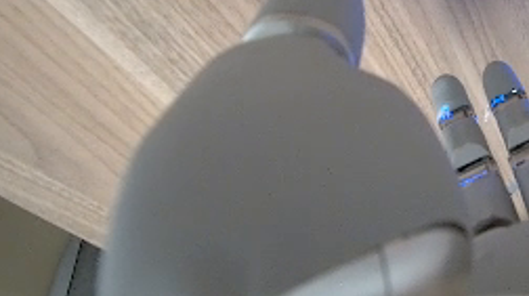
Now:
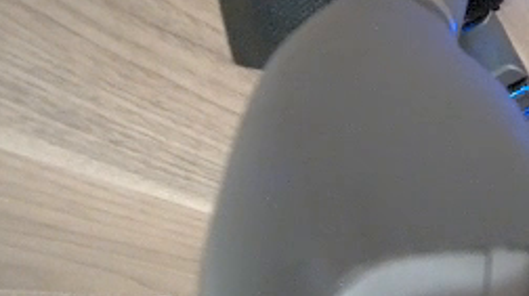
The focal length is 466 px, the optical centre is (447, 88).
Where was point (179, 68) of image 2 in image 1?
[232, 7]
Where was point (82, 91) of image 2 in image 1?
[161, 7]
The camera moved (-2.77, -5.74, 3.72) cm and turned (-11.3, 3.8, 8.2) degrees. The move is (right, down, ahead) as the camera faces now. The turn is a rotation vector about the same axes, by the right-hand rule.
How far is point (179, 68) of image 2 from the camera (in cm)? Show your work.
Match in image 1: (232, 7)
Lens distortion: small, but non-square pixels can throw off triangulation
Depth ~ 17.6 cm
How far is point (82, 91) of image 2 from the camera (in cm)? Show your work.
Match in image 1: (161, 7)
Lens distortion: small, but non-square pixels can throw off triangulation
Depth ~ 16.6 cm
